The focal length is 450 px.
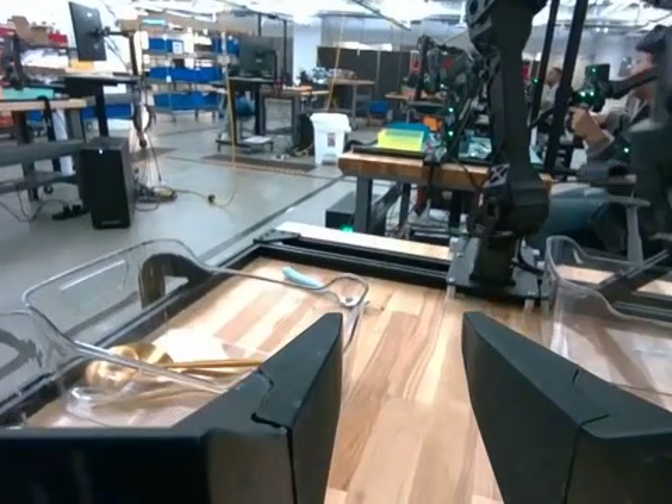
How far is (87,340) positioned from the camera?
44.0 cm

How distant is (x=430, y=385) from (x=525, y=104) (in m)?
0.39

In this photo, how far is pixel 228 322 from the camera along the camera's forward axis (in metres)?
0.55

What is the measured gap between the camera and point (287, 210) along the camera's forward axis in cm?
369.2

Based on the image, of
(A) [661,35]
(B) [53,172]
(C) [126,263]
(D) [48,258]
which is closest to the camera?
(A) [661,35]

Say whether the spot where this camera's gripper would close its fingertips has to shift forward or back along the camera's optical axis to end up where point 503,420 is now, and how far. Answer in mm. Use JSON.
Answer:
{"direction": "back", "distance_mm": 29}

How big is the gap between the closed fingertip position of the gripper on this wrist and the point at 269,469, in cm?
6.4

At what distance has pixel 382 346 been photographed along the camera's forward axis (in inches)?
20.10

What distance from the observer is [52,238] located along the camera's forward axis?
3.06m

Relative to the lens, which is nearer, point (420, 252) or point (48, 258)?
point (420, 252)

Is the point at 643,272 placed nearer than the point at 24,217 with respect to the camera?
Yes

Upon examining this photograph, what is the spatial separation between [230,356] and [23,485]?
0.46 m

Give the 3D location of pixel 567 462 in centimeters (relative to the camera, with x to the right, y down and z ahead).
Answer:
(3.2, 2.9, 6.0)

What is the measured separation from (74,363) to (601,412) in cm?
44.1

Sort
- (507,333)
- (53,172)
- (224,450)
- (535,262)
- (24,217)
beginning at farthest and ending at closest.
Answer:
1. (53,172)
2. (24,217)
3. (535,262)
4. (507,333)
5. (224,450)

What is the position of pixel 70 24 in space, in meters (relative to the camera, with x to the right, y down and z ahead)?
(-2.109, -1.814, 3.738)

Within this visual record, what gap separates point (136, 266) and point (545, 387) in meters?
0.50

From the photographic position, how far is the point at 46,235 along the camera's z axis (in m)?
3.11

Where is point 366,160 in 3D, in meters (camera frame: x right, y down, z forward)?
(0.113, -0.337, 1.670)

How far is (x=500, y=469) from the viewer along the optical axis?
0.270 feet

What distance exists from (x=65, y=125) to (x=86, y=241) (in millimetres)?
1379

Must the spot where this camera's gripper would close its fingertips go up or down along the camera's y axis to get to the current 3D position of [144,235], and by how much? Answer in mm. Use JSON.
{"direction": "up", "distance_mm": 129}

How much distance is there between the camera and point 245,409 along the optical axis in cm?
6.2

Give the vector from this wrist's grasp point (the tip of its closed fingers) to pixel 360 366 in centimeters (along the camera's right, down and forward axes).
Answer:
(0.9, 10.0, 36.7)

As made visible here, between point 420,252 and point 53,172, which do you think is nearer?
point 420,252

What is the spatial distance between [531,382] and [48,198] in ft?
14.81

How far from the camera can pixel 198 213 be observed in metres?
3.64
